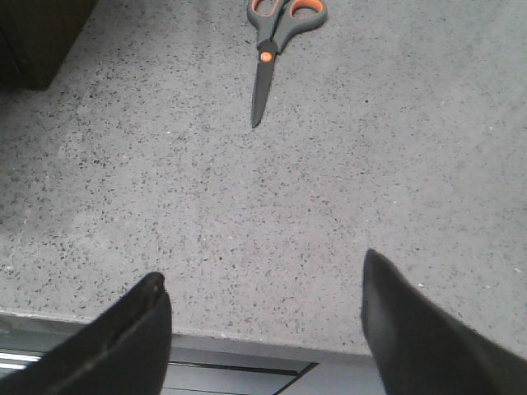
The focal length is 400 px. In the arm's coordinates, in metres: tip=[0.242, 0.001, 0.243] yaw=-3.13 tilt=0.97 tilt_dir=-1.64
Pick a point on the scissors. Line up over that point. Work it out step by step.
Scissors: pixel (277, 26)
Spot straight below the gripper: (246, 384)
Error right in the picture ≈ 0.026 m
Error up in the picture ≈ 0.319 m
Picture right, in the arm's axes = (cos(yaw), sin(yaw)) = (cos(-3.13), sin(-3.13)) = (-1.000, -0.012)
Picture up, in the arm's axes = (-sin(yaw), cos(yaw)) = (0.012, -1.000)
Move = error right * picture right + error up * picture up = 0.026 * (-1.000, -0.012) + 0.319 * (0.012, -1.000) = (-0.022, -0.319) m
New position = tip + move = (0.242, 0.001) + (-0.022, -0.319) = (0.220, -0.318) m
Distance to move = sqrt((-0.022)^2 + (-0.319)^2) = 0.320 m
Lined up before moving (within 0.02 m)? 0.320 >= 0.02, so no
